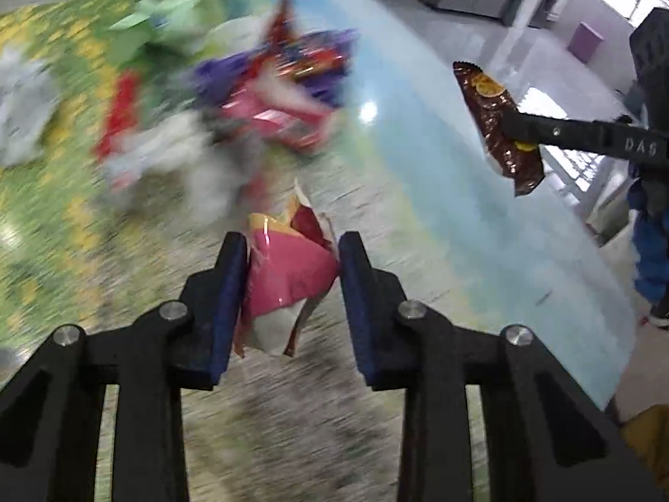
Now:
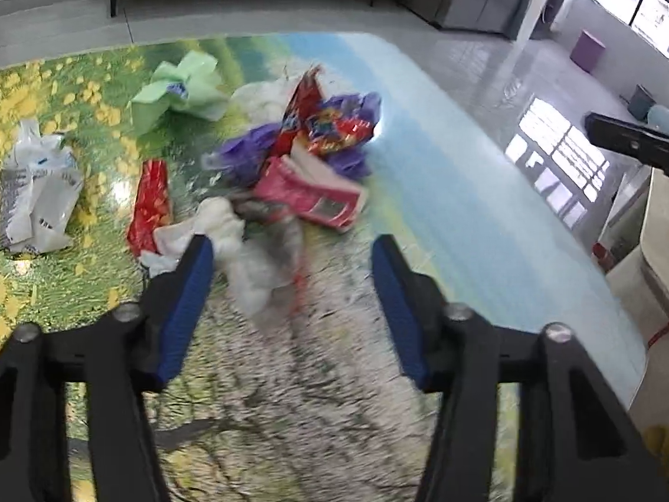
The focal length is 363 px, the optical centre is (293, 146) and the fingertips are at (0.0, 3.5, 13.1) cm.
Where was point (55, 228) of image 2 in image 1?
[27, 140]
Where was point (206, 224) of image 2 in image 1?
[171, 135]
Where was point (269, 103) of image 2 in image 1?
[247, 36]
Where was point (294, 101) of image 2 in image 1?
[269, 30]
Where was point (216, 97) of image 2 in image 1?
[195, 32]
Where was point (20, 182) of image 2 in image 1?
out of view
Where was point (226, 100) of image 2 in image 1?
[204, 35]
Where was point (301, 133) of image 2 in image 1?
[271, 57]
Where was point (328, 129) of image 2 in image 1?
[299, 54]
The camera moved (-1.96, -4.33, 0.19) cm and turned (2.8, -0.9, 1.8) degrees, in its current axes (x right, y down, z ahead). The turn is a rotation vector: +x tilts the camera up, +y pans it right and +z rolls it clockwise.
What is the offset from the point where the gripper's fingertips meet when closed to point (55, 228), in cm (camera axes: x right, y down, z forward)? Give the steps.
In image 1: (27, 140)
Lens distortion: too large to triangulate
Estimated depth ≈ 19.5 cm
Right of the camera ≈ -15.5 cm
Down from the camera ≈ 5.4 cm
Offset = (right, down, depth) − fingertips = (-15.5, 5.4, 19.5) − (0.0, 3.5, 13.1) = (-15.5, 1.9, 6.4) cm
Between the fingers? no
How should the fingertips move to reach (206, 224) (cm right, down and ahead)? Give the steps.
In image 1: (171, 135)
Lens distortion: small
With the camera's turn undone = (171, 135) rotated by (-2.8, 0.9, -1.8) degrees = (177, 156)
Parallax in y = 156 − 224 = -68 px
Pixels from centre = 156 − 146 = 10 px
Depth = (focal length × move down − pixels from centre × move ahead) / parallax = (363 × (-4.33) − 10 × 0.19) / (-68) = (-1571.79 − 1.9) / (-68) = -1573.69 / (-68) = 23.1 cm
Right of the camera ≈ -5.7 cm
Down from the camera ≈ 5.2 cm
Offset = (right, down, depth) − fingertips = (-5.7, 5.2, 23.1) − (0.0, 3.5, 13.1) = (-5.7, 1.7, 10.0) cm
Between the fingers? no
